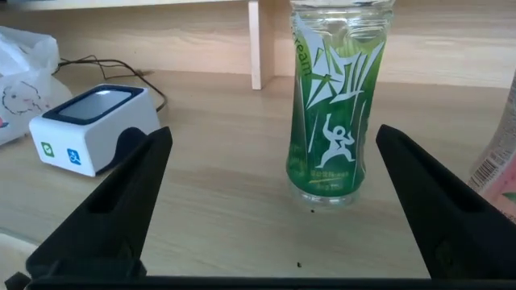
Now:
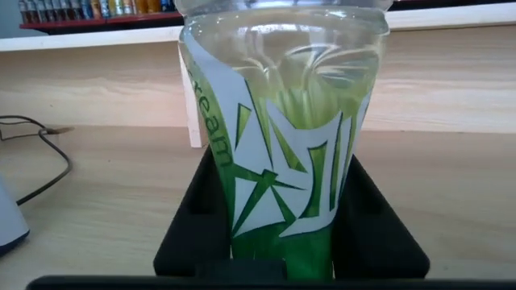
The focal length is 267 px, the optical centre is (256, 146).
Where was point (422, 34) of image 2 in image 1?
out of view
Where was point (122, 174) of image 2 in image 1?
[206, 105]
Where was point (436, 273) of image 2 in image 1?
hidden
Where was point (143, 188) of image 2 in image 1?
[223, 113]
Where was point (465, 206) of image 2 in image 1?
[462, 136]
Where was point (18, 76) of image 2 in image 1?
[110, 27]
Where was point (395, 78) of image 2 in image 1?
[432, 35]
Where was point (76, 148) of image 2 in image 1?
[163, 86]
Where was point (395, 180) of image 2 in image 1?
[414, 118]
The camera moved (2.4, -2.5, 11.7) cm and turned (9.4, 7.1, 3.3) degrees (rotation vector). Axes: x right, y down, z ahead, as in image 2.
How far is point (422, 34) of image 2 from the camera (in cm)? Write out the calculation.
In image 1: out of view, so can't triangulate
Estimated depth: about 38.3 cm
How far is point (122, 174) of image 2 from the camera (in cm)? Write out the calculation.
In image 1: (206, 105)
Lens distortion: small
Without the rotation = (206, 105) rotated by (-9.4, -7.1, -3.3) degrees = (170, 153)
Disparity in x = 170 - 122 = 48 px
Pixels from centre = 170 - 256 = -86 px
Depth = (focal length * move right - pixels from centre * move ahead) / disparity = (267 * 2.4 - (-86) * 11.7) / 48 = (640.8 - (-1006.2)) / 48 = 1647 / 48 = 34.3 cm
